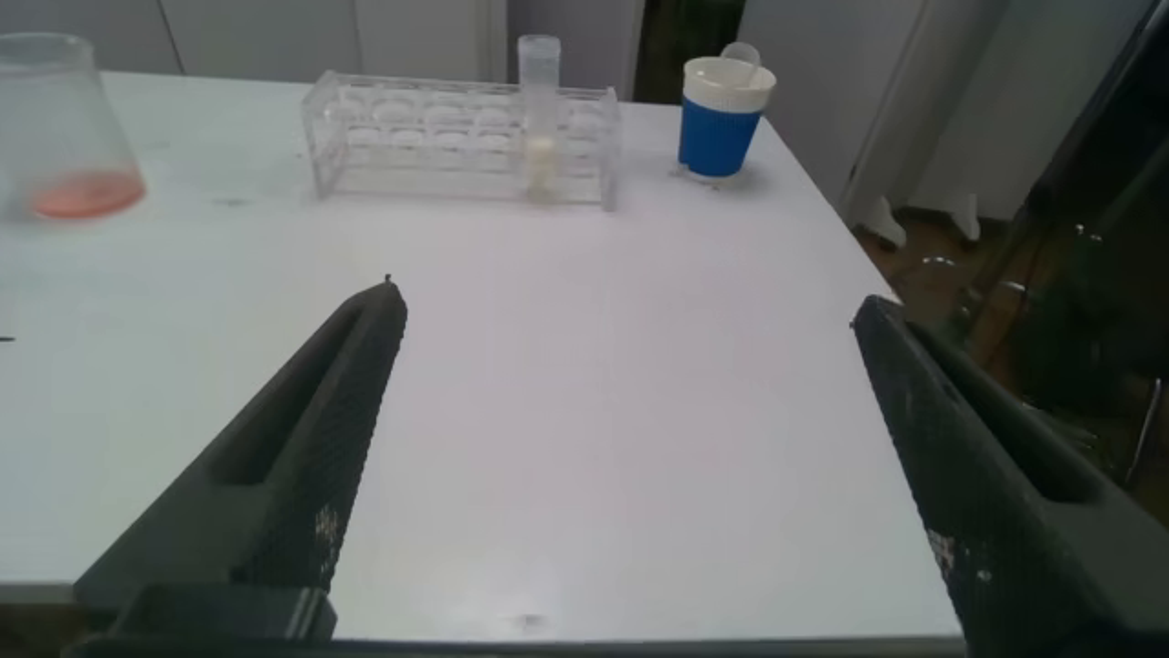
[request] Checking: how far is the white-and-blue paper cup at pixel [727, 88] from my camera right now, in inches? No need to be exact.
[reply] 19 in from the camera.
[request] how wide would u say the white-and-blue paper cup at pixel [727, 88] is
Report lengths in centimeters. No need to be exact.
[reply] I'd say 6 cm.
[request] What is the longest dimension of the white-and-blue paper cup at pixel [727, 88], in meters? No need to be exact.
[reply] I'd guess 0.10 m.
